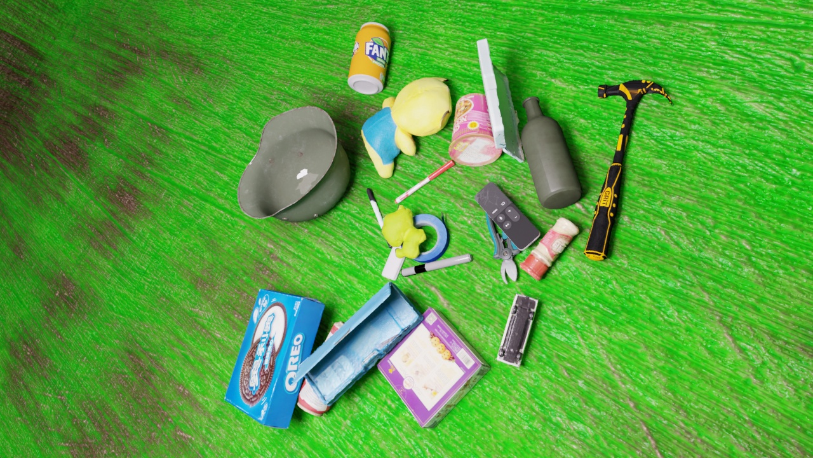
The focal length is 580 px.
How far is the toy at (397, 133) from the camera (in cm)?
117.4
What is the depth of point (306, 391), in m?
1.048
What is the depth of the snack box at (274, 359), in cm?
113.3
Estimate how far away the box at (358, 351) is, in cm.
99.0
